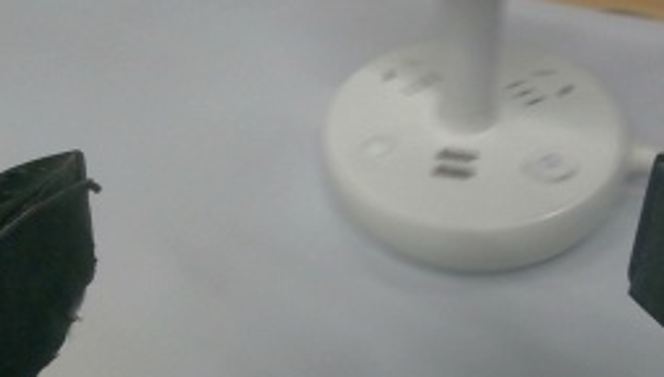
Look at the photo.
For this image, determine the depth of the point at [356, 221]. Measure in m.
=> 0.238 meters.
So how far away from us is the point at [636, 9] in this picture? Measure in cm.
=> 35.4 centimeters.
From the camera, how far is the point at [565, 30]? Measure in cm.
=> 31.3 centimeters.
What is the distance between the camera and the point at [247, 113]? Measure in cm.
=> 29.4 centimeters.
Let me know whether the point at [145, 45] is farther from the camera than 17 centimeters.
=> Yes.
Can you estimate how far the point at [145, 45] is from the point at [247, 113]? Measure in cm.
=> 11.0 centimeters.
